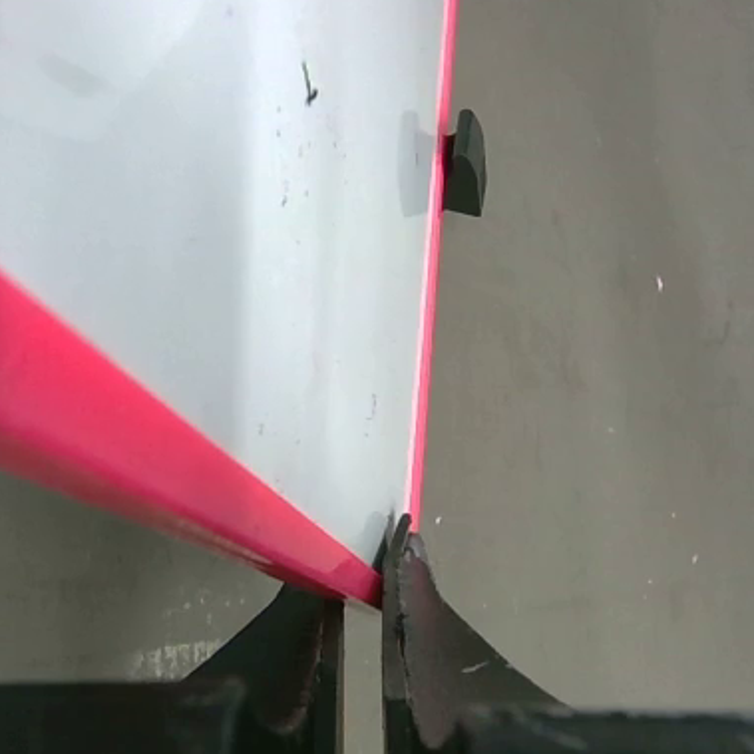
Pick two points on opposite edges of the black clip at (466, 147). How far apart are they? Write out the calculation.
Real size ≈ 3.0 cm
Edges: (463, 213), (469, 110)
Size in pixels = √((469 − 463)² + (213 − 110)²) = 103 px
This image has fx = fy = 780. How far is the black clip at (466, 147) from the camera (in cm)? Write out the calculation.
Depth = focal length × real size ÷ size in pixels = 780 × 3.0 ÷ 103 = 22.7 cm
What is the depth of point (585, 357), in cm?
27.1
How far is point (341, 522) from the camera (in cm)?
12.6
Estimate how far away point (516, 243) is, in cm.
25.5
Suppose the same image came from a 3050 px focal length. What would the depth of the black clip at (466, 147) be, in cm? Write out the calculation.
Depth = focal length × real size ÷ size in pixels = 3050 × 3.0 ÷ 103 = 88.8 cm
